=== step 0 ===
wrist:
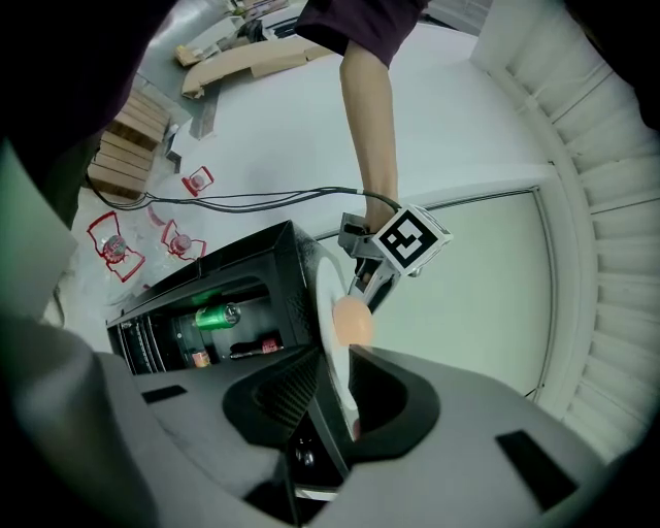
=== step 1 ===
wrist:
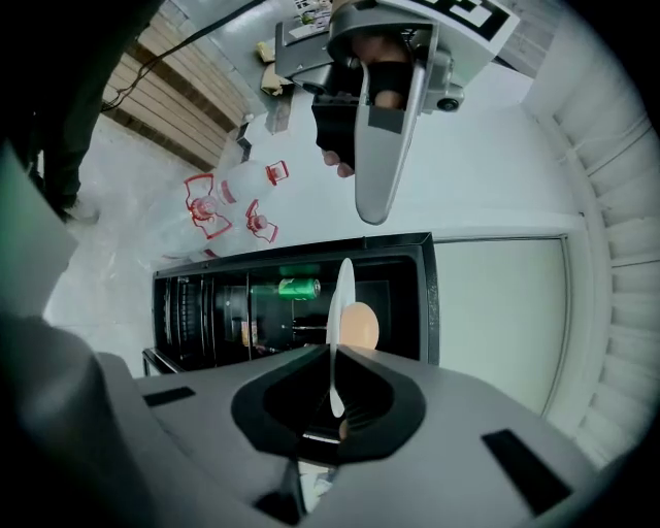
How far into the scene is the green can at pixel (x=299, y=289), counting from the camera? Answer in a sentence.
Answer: In camera coordinates, the green can at pixel (x=299, y=289) has a depth of 433 millimeters.
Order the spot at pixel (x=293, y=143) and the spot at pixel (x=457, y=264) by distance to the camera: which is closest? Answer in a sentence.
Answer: Comparing the spot at pixel (x=293, y=143) with the spot at pixel (x=457, y=264), the nearer to the camera is the spot at pixel (x=457, y=264).
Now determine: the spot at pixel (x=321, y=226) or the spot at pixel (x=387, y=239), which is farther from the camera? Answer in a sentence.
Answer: Of the two, the spot at pixel (x=321, y=226) and the spot at pixel (x=387, y=239), the farther is the spot at pixel (x=321, y=226).
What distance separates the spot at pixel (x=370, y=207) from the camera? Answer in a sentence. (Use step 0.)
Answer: From where the picture was taken, the spot at pixel (x=370, y=207) is about 248 millimeters away.
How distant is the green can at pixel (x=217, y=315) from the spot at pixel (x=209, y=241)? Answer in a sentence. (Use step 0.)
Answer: The actual distance between the spot at pixel (x=209, y=241) and the green can at pixel (x=217, y=315) is close to 600 millimeters.
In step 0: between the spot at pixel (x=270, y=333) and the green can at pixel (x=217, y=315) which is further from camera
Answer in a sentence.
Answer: Of the spot at pixel (x=270, y=333) and the green can at pixel (x=217, y=315), the more remote from the camera is the spot at pixel (x=270, y=333).
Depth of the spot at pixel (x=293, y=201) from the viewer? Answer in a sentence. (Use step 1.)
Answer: The camera is separated from the spot at pixel (x=293, y=201) by 870 millimeters.
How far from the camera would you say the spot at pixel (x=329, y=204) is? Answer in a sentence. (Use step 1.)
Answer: The spot at pixel (x=329, y=204) appears at a camera distance of 816 millimeters.
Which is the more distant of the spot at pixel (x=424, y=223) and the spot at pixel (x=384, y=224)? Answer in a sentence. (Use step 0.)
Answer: Of the spot at pixel (x=424, y=223) and the spot at pixel (x=384, y=224), the one sitting further away is the spot at pixel (x=384, y=224).
